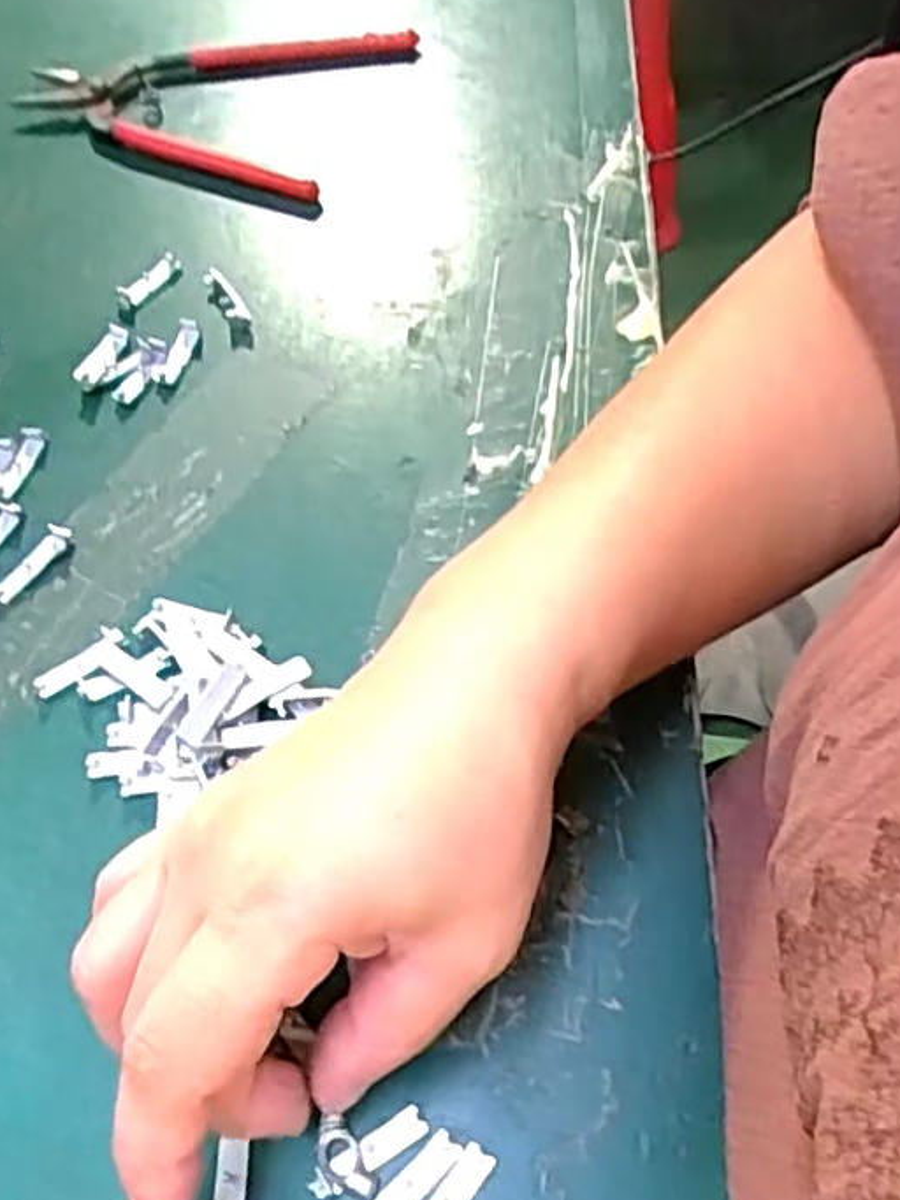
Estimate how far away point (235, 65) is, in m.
0.451
